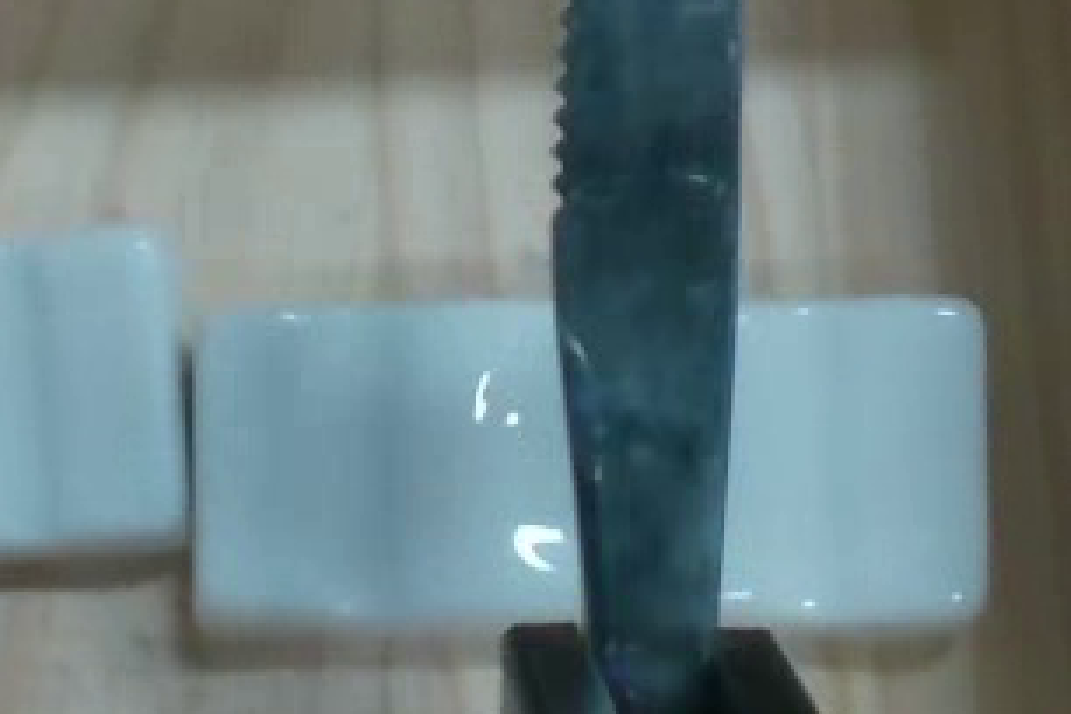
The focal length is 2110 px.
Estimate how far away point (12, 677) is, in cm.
30.1
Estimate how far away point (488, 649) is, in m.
0.298
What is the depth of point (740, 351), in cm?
28.5
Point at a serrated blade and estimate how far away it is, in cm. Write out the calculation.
Position in the image: (656, 5)
Edge pixels: (562, 186), (737, 189)
Span in pixels = sqrt((737 - 562)^2 + (189 - 186)^2) = 175 px
Physical span: about 1.4 cm
Depth = focal length * physical span / span in pixels = 2110 * 1.4 / 175 = 16.9 cm
